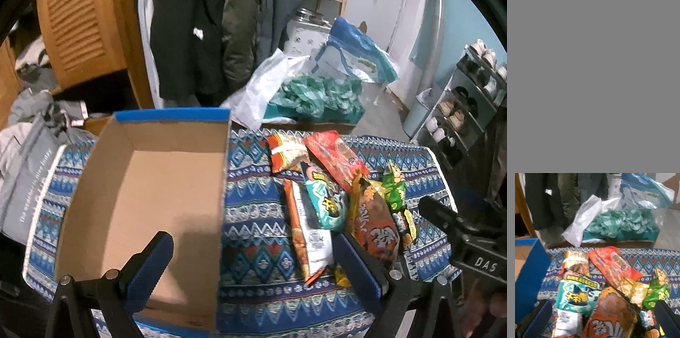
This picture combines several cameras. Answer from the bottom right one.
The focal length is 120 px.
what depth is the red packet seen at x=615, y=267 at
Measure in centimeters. 35.1
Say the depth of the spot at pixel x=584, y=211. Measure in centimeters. 52.7
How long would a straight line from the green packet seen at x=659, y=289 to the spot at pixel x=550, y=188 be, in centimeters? 62.9
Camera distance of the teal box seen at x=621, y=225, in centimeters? 48.0
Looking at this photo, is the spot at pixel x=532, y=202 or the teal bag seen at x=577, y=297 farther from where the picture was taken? spot at pixel x=532, y=202
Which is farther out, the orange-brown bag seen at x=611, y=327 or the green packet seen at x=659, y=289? green packet
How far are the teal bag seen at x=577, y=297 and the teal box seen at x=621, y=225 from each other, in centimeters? 34.1
